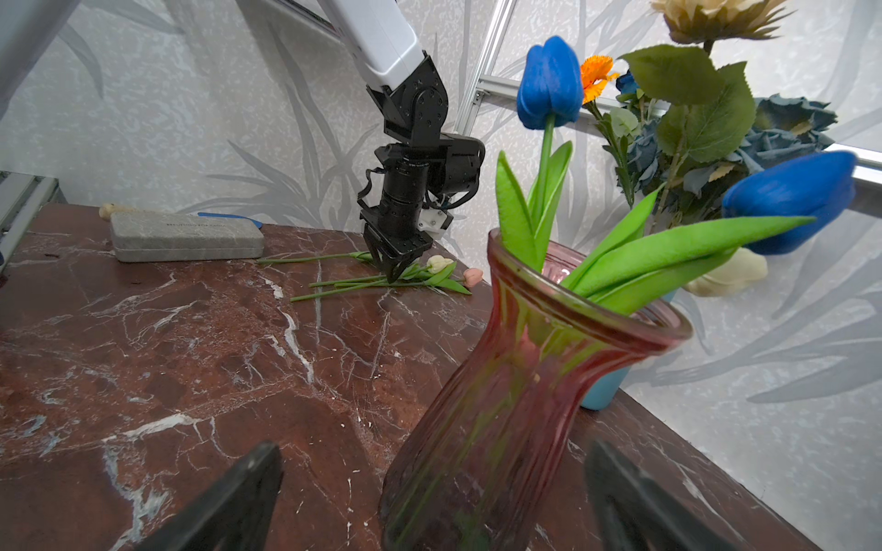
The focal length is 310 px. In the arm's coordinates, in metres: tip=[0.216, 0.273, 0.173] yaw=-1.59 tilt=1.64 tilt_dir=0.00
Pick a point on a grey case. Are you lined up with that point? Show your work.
Grey case: pixel (186, 236)
Going straight down, the gripper lands: below the picture
Error right in the picture ≈ -0.284 m
Error up in the picture ≈ 0.326 m
Picture right, in the arm's axes = (cos(yaw), sin(yaw)) = (cos(-1.59), sin(-1.59)) = (-0.019, -1.000)
Picture up, in the arm's axes = (-sin(yaw), cos(yaw)) = (1.000, -0.019)
Move = error right × picture right + error up × picture up = -0.284 × (-0.019, -1.000) + 0.326 × (1.000, -0.019) = (0.331, 0.278) m
Goal = tip + move = (0.216, 0.273) + (0.331, 0.278) = (0.547, 0.551) m
Distance to move = √(0.331² + 0.278²) = 0.432 m
Lined up (within 0.02 m)? 0.432 ≥ 0.02, so no
